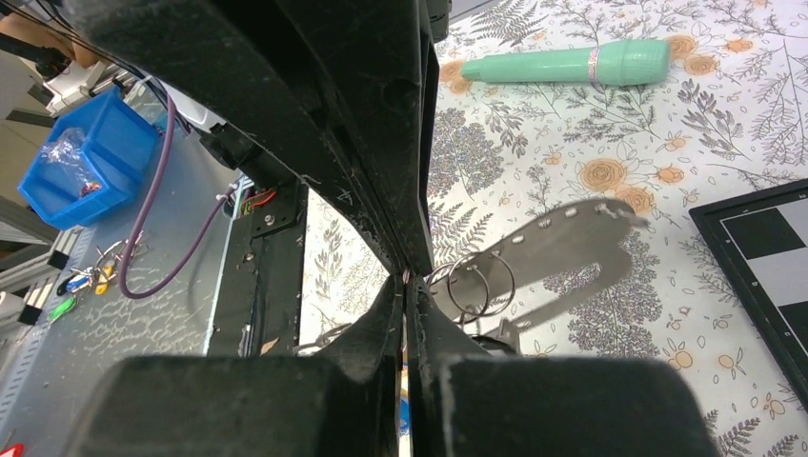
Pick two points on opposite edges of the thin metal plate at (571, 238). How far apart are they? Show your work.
Actual span ≈ 16.2 cm
Edge pixels: (473, 308), (636, 217)
Span in the image = √((636 - 473)² + (308 - 217)²) = 187 px
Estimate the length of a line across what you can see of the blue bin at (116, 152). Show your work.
Actual span ≈ 24.6 cm
Edge pixels: (37, 213), (142, 118)
Span in the image = √((142 - 37)² + (213 - 118)²) = 142 px
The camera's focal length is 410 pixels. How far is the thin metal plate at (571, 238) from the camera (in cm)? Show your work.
Depth = focal length · actual span / span in the image = 410 · 16.2 / 187 = 35.5 cm
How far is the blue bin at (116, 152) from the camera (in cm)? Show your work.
Depth = focal length · actual span / span in the image = 410 · 24.6 / 142 = 71.0 cm
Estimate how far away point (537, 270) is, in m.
0.365
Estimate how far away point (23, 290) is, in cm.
72.5
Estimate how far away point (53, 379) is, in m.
0.556
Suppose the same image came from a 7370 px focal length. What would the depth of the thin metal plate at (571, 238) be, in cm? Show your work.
Depth = focal length · actual span / span in the image = 7370 · 16.2 / 187 = 638.5 cm
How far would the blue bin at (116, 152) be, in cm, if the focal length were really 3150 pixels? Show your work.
Depth = focal length · actual span / span in the image = 3150 · 24.6 / 142 = 545.7 cm
